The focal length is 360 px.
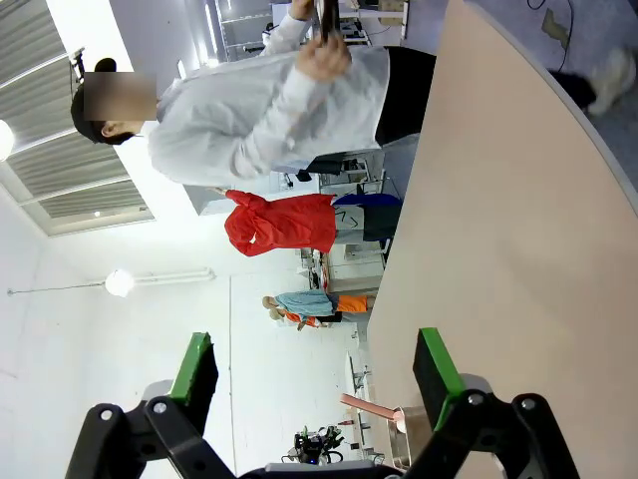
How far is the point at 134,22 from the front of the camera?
2.344 meters

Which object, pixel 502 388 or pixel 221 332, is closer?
pixel 502 388

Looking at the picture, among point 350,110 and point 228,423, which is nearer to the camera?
point 350,110

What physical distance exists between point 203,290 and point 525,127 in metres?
6.047

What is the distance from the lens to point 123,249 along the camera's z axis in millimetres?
4942

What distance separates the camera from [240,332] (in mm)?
5798

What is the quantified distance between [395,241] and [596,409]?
592 mm

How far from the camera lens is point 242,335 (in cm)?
577.5

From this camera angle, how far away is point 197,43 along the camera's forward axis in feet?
12.388

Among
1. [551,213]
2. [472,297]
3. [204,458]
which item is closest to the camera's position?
[204,458]

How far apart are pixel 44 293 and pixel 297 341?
406.1cm

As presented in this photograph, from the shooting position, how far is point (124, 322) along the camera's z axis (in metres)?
5.234

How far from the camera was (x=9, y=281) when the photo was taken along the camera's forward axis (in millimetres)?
3458

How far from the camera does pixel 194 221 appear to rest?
15.467 feet

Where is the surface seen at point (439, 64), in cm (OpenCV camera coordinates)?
(15.0, -22.8, 40.1)

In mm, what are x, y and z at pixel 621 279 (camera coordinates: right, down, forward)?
(189, 22, 169)

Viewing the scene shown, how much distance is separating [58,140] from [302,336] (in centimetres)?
463.5

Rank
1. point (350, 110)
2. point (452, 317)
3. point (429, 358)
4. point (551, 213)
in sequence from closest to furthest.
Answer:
point (429, 358), point (551, 213), point (452, 317), point (350, 110)

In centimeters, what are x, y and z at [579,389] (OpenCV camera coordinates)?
(19.7, 11.0, 20.7)

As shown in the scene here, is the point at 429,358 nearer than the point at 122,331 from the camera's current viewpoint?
Yes

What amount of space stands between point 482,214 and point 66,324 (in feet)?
18.974

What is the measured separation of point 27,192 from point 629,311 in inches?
224.80

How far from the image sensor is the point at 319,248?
2.994m
